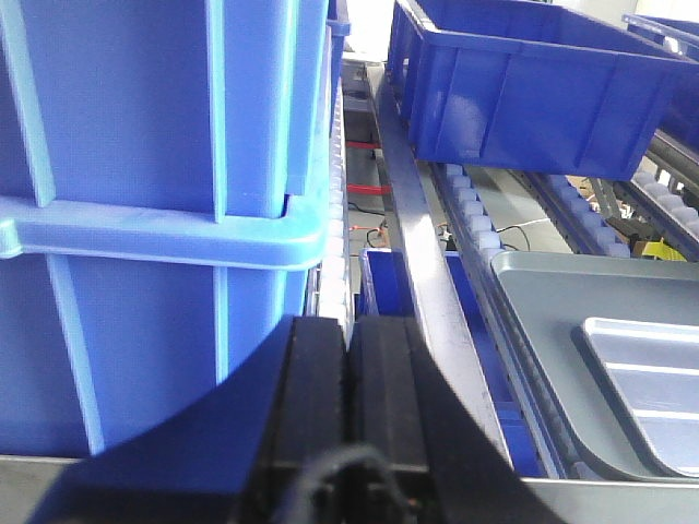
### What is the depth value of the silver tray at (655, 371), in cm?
Somewhere near 41.8 cm.

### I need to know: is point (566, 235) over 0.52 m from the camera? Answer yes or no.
yes

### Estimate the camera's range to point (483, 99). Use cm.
Its depth is about 72.2 cm.

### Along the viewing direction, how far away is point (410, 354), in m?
Around 0.098 m.

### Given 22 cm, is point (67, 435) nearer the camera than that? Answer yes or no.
no

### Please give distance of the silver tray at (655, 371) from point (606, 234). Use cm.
About 21.7 cm.

